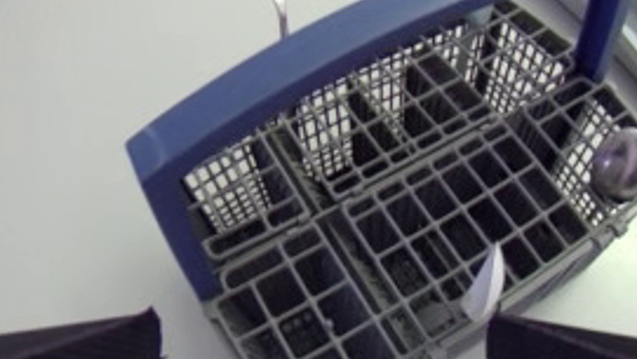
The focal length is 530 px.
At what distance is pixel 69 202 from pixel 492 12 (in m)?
0.328

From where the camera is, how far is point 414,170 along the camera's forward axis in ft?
0.752

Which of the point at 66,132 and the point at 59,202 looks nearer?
the point at 59,202

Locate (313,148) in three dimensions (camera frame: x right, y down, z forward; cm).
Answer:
(-0.2, -1.4, 25.0)

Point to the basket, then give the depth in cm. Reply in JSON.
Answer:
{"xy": [405, 242], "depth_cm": 21.2}

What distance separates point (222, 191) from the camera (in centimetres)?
22.9

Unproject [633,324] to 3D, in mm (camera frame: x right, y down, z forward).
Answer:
(205, 94, 295)

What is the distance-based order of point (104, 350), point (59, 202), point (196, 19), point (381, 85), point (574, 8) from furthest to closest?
point (196, 19) → point (574, 8) → point (59, 202) → point (381, 85) → point (104, 350)

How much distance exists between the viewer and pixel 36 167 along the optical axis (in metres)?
0.403

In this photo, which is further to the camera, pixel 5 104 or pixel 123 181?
pixel 5 104

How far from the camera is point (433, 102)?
0.251 m

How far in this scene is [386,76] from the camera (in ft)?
0.846

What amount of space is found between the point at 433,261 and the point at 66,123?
13.57 inches

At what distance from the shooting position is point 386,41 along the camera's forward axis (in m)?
0.143

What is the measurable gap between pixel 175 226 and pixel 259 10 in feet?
1.146

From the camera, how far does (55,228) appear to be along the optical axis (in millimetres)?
372

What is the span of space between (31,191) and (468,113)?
1.123 ft

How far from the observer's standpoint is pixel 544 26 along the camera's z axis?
0.868ft
